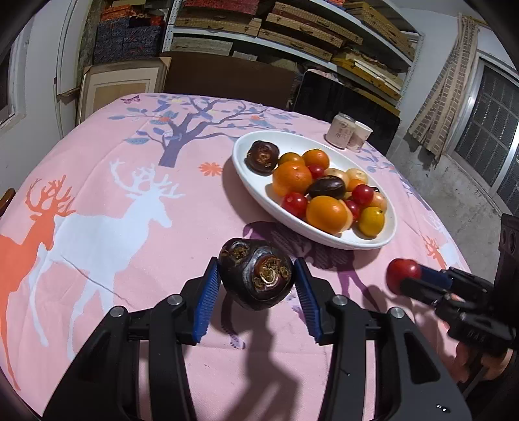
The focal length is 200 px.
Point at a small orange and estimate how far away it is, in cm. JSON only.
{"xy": [291, 177], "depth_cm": 21.1}
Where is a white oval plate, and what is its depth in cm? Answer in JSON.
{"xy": [354, 243], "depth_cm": 16.9}
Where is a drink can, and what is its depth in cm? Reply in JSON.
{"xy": [343, 126], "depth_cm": 45.1}
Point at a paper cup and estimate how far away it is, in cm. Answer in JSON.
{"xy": [363, 132], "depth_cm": 47.0}
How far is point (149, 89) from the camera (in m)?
0.918
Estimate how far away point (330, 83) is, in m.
1.065
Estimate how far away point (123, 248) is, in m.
0.140
